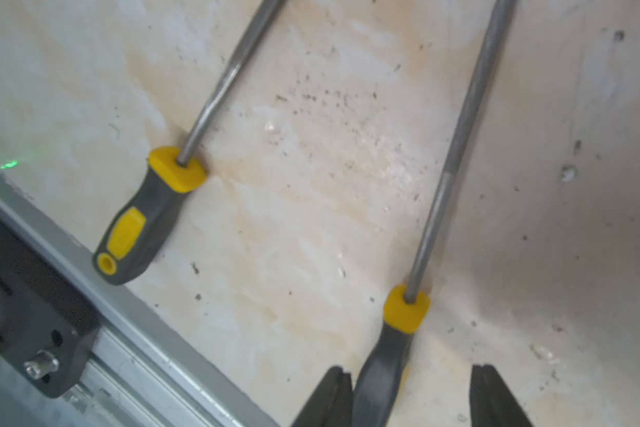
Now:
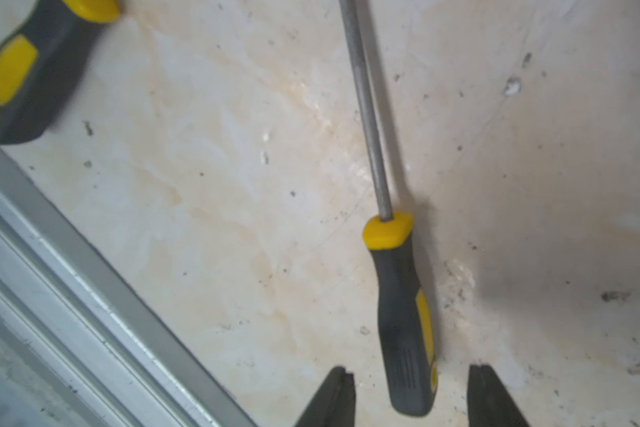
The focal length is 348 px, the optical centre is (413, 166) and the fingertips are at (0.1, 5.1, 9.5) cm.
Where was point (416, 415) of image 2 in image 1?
out of view
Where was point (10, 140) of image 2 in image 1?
[125, 280]
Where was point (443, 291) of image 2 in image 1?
[535, 374]
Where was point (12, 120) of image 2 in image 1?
[126, 267]
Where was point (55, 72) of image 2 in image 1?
[157, 228]
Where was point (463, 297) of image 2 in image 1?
[557, 378]
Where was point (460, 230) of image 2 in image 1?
[542, 314]
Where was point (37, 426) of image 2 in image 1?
out of view
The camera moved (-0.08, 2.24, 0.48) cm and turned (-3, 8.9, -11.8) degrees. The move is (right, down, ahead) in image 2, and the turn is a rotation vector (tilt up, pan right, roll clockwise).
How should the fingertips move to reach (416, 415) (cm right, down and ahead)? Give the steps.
In image 1: out of view, so can't triangulate
Depth ≈ 10.8 cm
Right of the camera ≈ 0.1 cm
Down from the camera ≈ 7.2 cm
From the fingertips = (right, down, depth) − fingertips = (0.1, 7.2, 10.8) − (0.1, 5.1, 9.5) = (0.0, 2.1, 1.3) cm
Is that point where the fingertips would close? no
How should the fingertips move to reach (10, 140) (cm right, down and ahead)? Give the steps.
In image 1: (125, 280)
Lens distortion: small, but non-square pixels can throw off triangulation
Depth ≈ 11.2 cm
Right of the camera = (x − centre x) × depth / focal length = (10 − 413) × 11.2 / 348 = -13.0 cm
Down from the camera = (y − centre y) × depth / focal length = (140 − 166) × 11.2 / 348 = -0.8 cm
From the fingertips = (right, down, depth) − fingertips = (-13.0, -0.8, 11.2) − (0.1, 5.1, 9.5) = (-13.1, -5.9, 1.7) cm
Is that point where the fingertips would close? no
